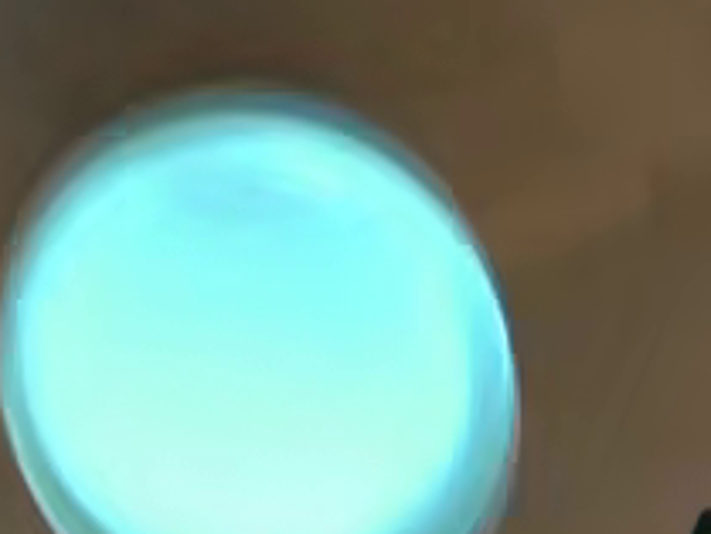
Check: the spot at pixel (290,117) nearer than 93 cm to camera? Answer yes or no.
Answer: Yes
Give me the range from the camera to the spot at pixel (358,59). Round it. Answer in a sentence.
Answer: The camera is 48 cm from the spot at pixel (358,59).
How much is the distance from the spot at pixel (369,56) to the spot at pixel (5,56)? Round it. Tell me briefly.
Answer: Close to 16 cm.
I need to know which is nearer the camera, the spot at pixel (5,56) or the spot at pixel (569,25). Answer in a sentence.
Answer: The spot at pixel (5,56) sits closer.
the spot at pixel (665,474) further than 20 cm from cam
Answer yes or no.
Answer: Yes
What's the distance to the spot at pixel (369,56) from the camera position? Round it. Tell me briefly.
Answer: 48 cm or so.
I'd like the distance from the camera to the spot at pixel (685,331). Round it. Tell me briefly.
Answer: Close to 48 cm.
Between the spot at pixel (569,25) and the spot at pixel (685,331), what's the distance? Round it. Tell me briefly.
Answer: approx 14 cm
